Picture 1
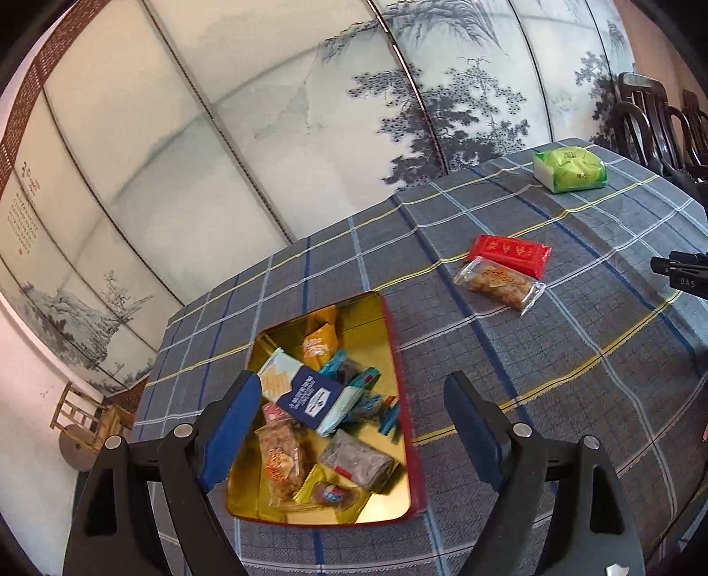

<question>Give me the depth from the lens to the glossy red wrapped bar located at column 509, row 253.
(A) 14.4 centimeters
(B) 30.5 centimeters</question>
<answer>(B) 30.5 centimeters</answer>
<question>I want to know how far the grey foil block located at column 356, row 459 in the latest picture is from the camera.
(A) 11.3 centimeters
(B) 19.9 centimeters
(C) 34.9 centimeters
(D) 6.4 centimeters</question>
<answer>(B) 19.9 centimeters</answer>
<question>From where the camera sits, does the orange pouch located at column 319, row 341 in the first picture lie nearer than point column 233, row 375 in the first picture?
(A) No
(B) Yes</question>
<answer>(B) Yes</answer>
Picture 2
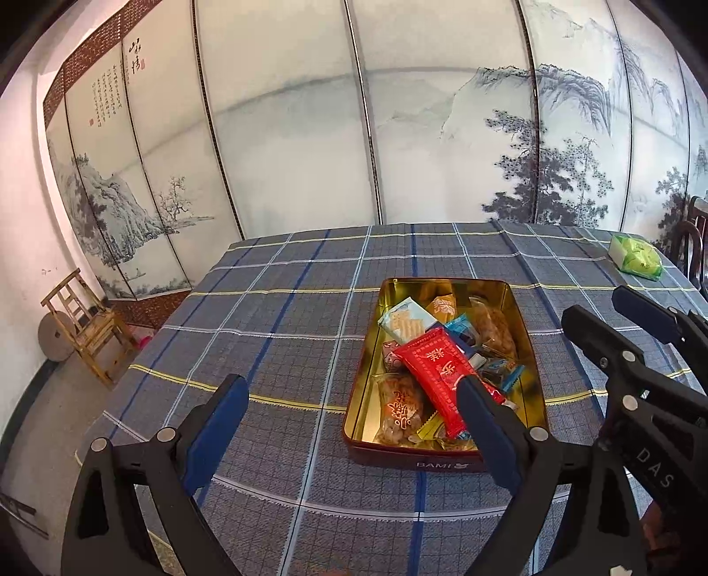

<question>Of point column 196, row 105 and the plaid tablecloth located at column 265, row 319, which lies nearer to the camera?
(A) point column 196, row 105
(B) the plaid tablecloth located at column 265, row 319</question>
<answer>(B) the plaid tablecloth located at column 265, row 319</answer>
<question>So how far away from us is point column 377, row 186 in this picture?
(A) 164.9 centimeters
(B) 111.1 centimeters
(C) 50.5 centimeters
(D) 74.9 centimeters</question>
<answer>(D) 74.9 centimeters</answer>
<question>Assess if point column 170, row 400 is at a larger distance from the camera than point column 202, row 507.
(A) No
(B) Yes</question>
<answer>(B) Yes</answer>
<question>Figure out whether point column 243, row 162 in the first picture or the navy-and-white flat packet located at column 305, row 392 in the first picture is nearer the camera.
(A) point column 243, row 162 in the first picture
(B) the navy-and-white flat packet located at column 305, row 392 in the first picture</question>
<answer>(B) the navy-and-white flat packet located at column 305, row 392 in the first picture</answer>
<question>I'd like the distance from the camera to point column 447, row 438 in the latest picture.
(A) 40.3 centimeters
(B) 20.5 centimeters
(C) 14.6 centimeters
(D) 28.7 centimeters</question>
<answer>(B) 20.5 centimeters</answer>
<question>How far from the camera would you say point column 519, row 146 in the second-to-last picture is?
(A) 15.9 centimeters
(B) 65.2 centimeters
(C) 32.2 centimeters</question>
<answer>(B) 65.2 centimeters</answer>
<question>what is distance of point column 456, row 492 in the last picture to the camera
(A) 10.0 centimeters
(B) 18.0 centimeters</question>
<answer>(B) 18.0 centimeters</answer>
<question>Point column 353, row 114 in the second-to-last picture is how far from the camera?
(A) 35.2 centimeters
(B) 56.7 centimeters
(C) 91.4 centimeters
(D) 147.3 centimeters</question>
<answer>(B) 56.7 centimeters</answer>
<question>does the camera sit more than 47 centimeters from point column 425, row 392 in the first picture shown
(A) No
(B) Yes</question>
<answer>(A) No</answer>
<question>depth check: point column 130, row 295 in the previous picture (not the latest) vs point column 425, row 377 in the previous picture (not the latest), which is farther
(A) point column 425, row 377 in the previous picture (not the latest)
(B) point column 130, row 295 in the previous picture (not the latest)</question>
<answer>(B) point column 130, row 295 in the previous picture (not the latest)</answer>
